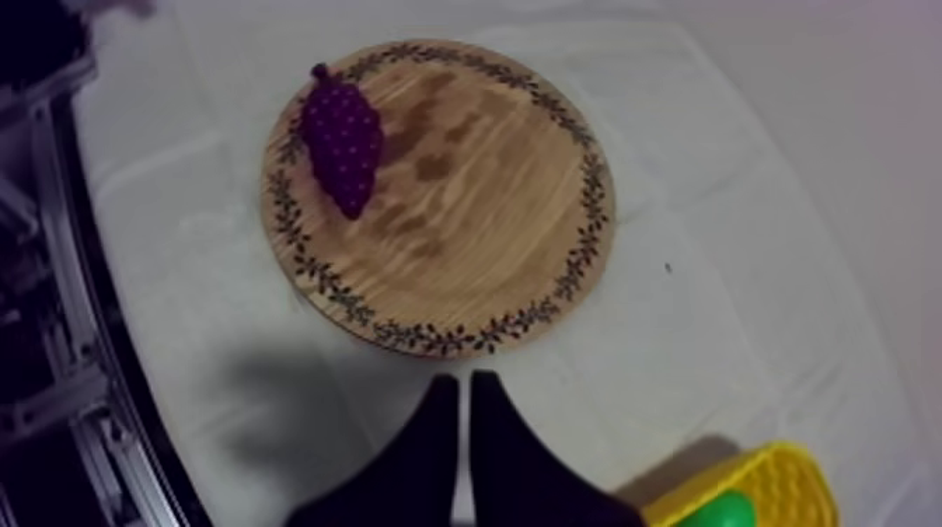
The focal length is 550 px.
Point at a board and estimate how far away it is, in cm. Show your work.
Position in the image: (463, 210)
Edge pixels: (262, 199), (613, 199)
Size in the image = 613 - 262 = 351 px
Actual size ≈ 30.1 cm
Distance from the camera = focal length · actual size / size in the image = 550 · 30.1 / 351 = 47.2 cm
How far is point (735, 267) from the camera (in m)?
0.50
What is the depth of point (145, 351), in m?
0.36
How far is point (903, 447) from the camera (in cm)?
49.1
